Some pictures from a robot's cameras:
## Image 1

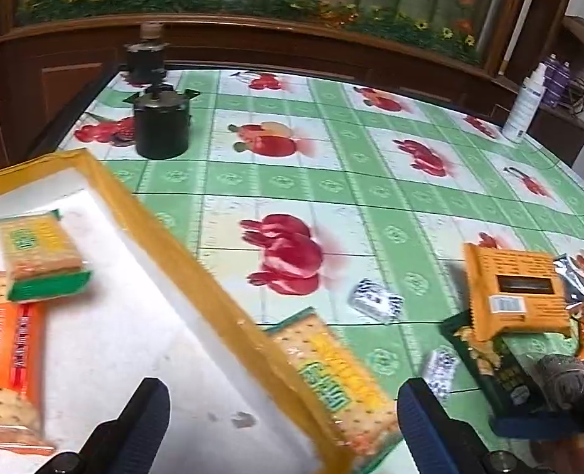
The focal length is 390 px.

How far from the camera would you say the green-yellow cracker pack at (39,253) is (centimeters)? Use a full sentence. The green-yellow cracker pack at (39,253) is at a depth of 18.9 cm.
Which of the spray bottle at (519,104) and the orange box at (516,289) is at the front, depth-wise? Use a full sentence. Out of the spray bottle at (519,104) and the orange box at (516,289), closest to the camera is the orange box.
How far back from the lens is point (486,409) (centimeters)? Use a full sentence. From the viewpoint of this photo, point (486,409) is 21.9 cm away.
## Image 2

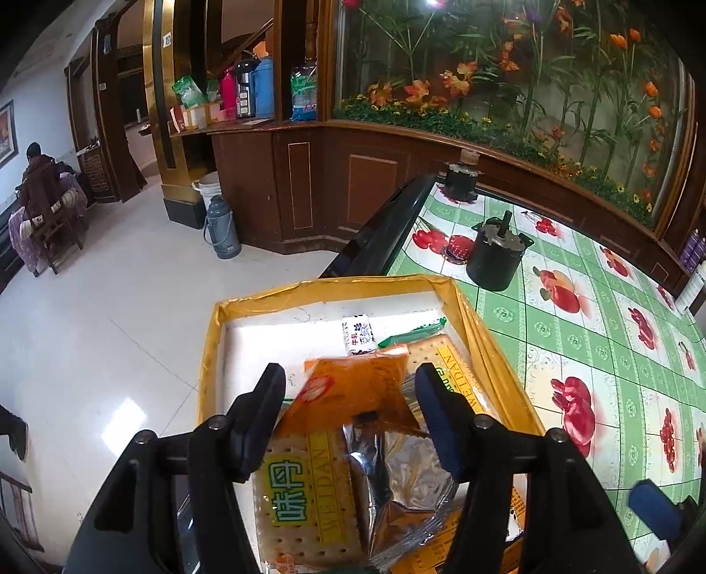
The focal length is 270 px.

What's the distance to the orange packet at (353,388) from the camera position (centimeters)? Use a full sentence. The z-distance from the camera to the orange packet at (353,388) is 13.8 cm.
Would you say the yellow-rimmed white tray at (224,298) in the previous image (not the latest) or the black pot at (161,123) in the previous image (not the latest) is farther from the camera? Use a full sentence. Checking the yellow-rimmed white tray at (224,298) in the previous image (not the latest) against the black pot at (161,123) in the previous image (not the latest), the farther from the camera turns out to be the black pot.
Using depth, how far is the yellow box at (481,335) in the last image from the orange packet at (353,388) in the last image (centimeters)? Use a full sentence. Measured in 3D, the distance from the yellow box at (481,335) in the last image to the orange packet at (353,388) in the last image is 10.3 cm.
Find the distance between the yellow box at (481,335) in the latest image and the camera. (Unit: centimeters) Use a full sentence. Along the camera's viewing axis, the yellow box at (481,335) in the latest image is 17.8 cm out.
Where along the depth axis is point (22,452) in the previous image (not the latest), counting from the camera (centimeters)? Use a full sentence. From where the picture was taken, point (22,452) in the previous image (not the latest) is about 13.7 cm away.
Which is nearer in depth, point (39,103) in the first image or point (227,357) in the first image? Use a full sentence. Between point (227,357) in the first image and point (39,103) in the first image, the nearer to the camera turns out to be point (227,357) in the first image.
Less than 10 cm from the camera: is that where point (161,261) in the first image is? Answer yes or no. No.
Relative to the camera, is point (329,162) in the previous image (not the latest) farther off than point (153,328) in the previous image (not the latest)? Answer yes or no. Yes.
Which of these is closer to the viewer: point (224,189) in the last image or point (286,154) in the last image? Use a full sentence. Depth-wise, of point (224,189) in the last image and point (286,154) in the last image, the nearer is point (286,154) in the last image.
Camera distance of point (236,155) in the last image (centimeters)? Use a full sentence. The z-distance from the camera to point (236,155) in the last image is 116.8 cm.
